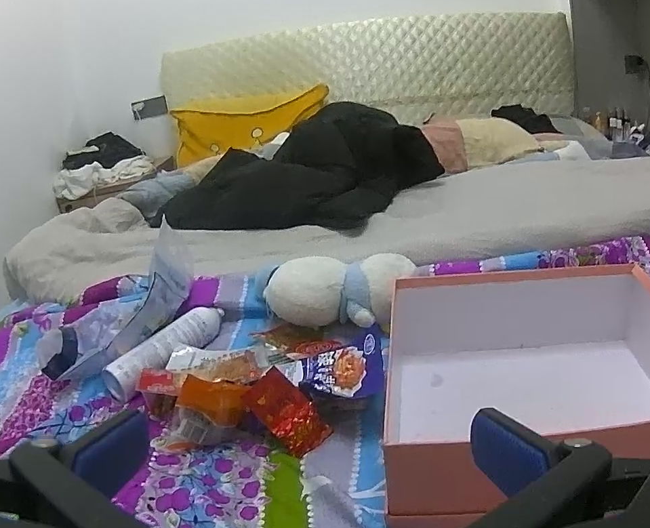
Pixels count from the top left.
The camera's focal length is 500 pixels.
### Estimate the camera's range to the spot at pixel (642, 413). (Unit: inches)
19.5

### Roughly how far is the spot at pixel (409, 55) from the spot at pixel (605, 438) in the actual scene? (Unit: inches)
77.4

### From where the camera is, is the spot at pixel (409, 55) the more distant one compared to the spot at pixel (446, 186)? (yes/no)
Yes.

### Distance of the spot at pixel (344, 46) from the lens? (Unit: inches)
79.7

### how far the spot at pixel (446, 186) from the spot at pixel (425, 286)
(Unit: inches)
23.6

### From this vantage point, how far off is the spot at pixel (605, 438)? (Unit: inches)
13.4

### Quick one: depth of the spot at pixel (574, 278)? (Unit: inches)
24.0

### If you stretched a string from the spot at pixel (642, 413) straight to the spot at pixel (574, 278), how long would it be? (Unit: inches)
7.9

